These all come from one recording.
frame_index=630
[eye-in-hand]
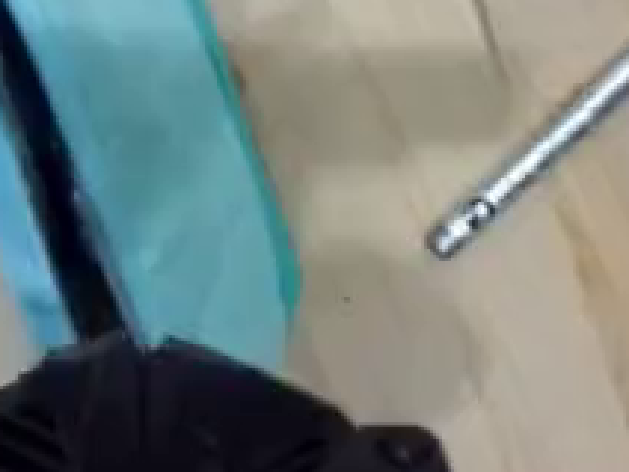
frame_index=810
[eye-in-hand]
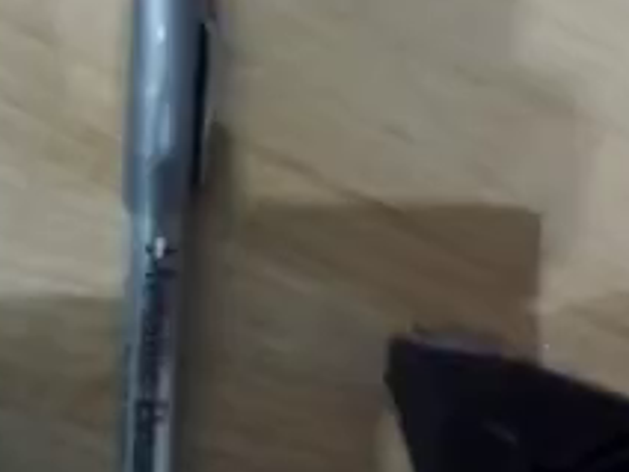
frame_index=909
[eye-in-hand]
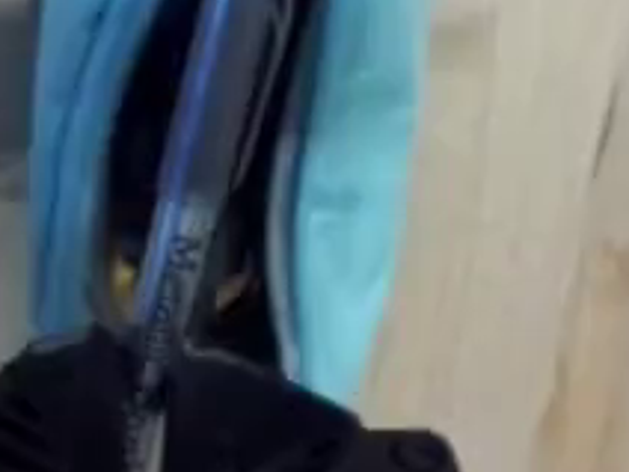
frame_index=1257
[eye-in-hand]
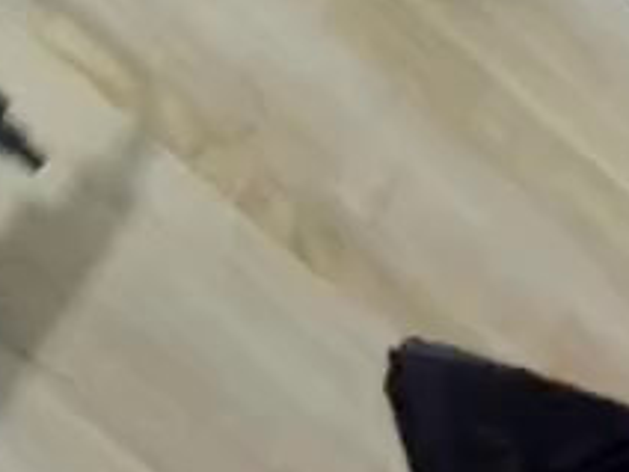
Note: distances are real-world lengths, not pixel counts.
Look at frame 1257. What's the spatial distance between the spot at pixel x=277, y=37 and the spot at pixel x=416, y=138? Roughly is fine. 96 mm
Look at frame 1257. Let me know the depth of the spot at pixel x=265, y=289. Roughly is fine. 547 mm
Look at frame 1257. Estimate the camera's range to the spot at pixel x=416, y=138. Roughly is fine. 625 mm
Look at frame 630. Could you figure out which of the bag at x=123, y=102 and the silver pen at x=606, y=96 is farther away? the silver pen
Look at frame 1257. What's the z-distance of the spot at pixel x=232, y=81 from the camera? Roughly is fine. 580 mm
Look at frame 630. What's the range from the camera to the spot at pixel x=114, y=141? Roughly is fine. 271 mm
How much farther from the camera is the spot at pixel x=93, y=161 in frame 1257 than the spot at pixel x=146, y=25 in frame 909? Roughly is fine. 313 mm
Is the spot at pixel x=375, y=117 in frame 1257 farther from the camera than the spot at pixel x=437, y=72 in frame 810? yes
